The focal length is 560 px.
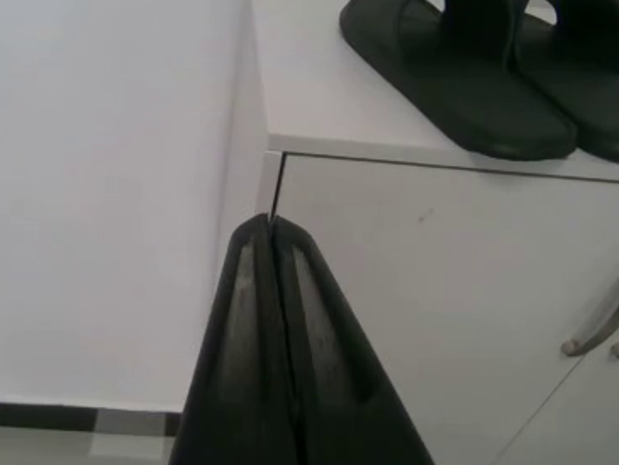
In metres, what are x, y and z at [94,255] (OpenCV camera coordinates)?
(-0.243, 0.025, 0.596)

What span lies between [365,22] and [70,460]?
730 mm

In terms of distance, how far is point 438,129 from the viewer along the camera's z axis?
27.8 cm

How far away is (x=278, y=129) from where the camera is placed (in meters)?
0.249

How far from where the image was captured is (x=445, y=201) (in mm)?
286

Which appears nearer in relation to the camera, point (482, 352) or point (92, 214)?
point (482, 352)

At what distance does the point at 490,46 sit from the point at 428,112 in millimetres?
82

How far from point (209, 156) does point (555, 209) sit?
1.084 ft

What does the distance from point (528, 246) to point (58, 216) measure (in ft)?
1.485

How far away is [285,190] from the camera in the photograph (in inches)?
10.48

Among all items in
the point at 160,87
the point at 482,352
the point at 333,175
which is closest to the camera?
the point at 333,175

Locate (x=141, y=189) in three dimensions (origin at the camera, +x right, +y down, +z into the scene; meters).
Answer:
(-0.173, -0.045, 0.551)

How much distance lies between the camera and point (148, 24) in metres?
0.463

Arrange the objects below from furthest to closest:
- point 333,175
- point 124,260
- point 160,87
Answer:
point 124,260 → point 160,87 → point 333,175

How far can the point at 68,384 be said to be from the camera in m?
0.731

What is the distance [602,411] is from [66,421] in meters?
0.680

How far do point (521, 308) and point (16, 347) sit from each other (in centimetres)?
61.0

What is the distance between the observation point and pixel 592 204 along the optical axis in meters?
0.304

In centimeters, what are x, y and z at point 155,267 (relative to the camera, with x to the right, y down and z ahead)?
(-17.8, 3.9, 61.6)

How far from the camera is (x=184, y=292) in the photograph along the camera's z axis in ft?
2.118

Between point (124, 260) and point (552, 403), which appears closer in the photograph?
point (552, 403)

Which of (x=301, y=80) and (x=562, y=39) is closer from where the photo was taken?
(x=301, y=80)

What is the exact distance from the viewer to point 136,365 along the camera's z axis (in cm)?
72.0
